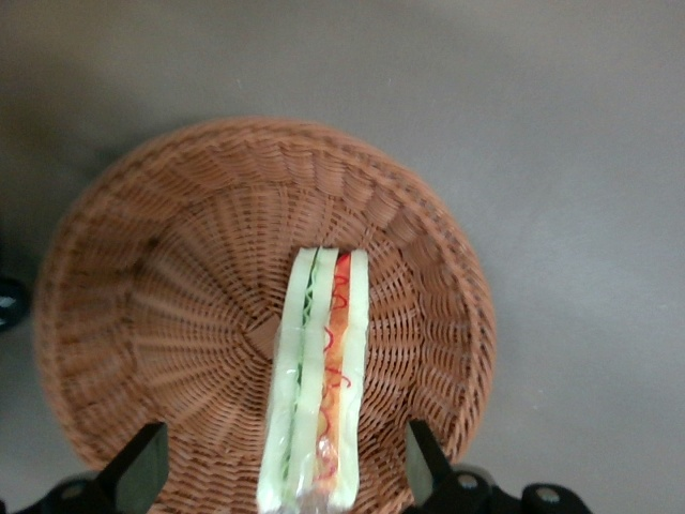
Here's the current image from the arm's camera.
Query: Which lies at a shorter distance from the camera: the spot at (154,105) or the sandwich at (320,375)?
Result: the sandwich at (320,375)
Query: Estimate depth: the spot at (63,448).
Result: 328 mm
Query: Compare the depth of the spot at (323,435) and the spot at (397,276); which is closer to the camera?
Result: the spot at (323,435)
Query: How far from the camera would you say the spot at (166,176) is?
Result: 256 mm
